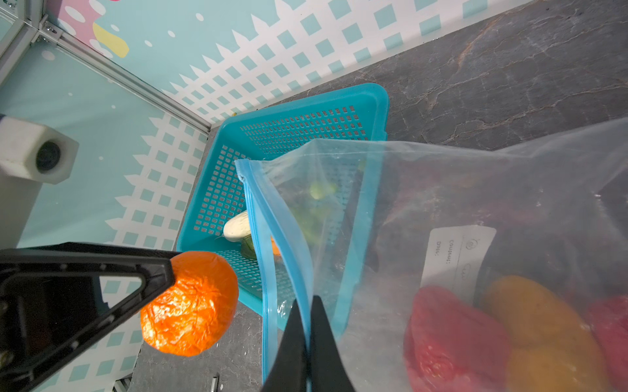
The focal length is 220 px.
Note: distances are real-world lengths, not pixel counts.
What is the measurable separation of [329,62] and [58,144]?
446mm

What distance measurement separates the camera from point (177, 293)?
5.23 inches

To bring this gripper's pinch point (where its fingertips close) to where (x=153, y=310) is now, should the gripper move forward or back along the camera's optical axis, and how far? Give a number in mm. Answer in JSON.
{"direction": "forward", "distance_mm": 38}

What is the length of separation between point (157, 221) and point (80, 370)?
359 millimetres

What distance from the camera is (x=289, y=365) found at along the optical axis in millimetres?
61

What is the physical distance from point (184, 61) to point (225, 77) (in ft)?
0.329

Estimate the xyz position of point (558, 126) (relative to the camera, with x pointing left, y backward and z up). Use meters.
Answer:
(-0.257, -0.226, 0.058)

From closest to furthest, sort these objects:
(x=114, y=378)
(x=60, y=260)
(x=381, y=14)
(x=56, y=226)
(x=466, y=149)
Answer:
(x=60, y=260), (x=466, y=149), (x=381, y=14), (x=56, y=226), (x=114, y=378)

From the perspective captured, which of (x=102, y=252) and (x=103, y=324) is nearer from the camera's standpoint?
(x=103, y=324)

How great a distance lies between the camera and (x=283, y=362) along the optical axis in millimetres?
62

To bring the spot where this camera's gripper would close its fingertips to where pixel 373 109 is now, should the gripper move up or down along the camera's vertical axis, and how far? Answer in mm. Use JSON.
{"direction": "up", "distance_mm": 136}

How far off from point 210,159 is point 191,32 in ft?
0.873

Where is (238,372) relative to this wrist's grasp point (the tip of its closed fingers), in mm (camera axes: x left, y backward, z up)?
(112, -265, -233)

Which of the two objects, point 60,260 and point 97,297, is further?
point 97,297

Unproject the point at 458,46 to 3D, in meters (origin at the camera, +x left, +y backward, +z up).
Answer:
(-0.217, -0.317, 0.191)

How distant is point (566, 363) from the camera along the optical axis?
15.4 cm

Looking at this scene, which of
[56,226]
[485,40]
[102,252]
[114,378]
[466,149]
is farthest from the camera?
[114,378]

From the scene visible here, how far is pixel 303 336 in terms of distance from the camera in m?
0.071

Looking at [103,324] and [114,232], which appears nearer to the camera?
[103,324]

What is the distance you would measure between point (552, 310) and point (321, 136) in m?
0.301

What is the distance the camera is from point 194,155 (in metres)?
0.772

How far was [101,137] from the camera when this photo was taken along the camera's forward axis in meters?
0.580

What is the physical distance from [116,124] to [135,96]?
10.0 cm

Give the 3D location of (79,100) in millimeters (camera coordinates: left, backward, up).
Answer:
(575, -550, 204)

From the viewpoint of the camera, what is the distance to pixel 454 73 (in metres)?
0.307

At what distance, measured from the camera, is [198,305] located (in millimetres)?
131

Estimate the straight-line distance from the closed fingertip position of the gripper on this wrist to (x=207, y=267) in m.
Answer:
0.080
